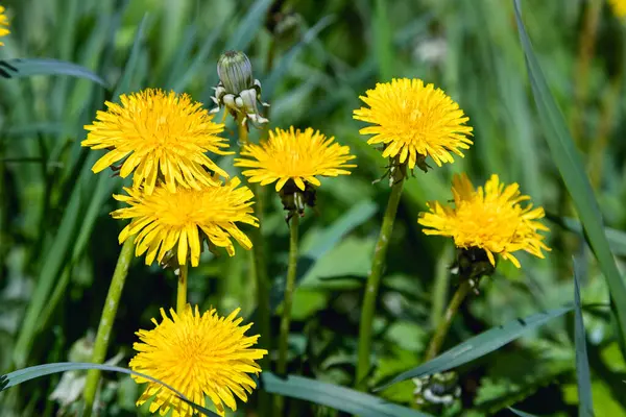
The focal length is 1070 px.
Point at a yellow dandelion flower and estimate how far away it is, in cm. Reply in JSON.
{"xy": [158, 140], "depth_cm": 30.2}
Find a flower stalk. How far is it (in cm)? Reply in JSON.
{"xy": [375, 286], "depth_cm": 34.7}
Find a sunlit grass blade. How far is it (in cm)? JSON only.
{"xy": [480, 346], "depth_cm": 32.7}
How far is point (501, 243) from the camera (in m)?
0.322
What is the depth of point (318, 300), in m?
0.433
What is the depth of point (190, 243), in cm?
29.6
